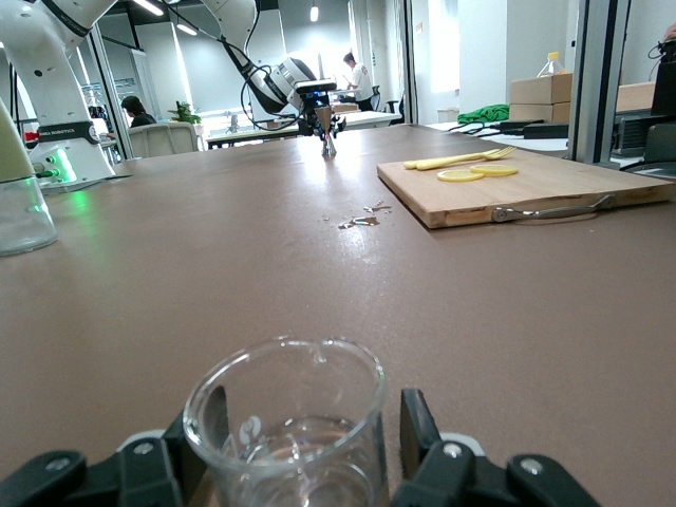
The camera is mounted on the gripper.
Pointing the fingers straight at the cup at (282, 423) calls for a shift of 1.4 cm to the left and 1.5 cm down.
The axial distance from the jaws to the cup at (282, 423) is 1.2 cm.
